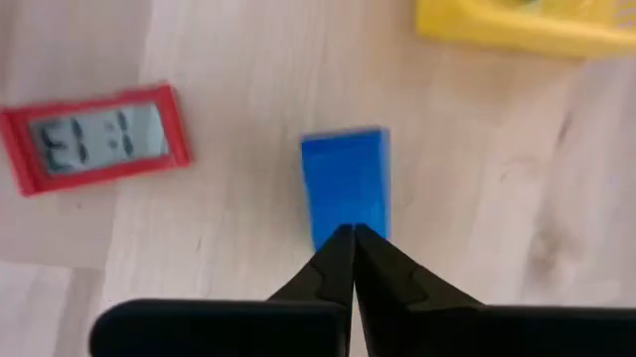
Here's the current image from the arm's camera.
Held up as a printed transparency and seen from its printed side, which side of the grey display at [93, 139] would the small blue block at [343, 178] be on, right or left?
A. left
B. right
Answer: B. right
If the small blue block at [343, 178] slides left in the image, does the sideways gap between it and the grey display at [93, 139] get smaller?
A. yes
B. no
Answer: A. yes
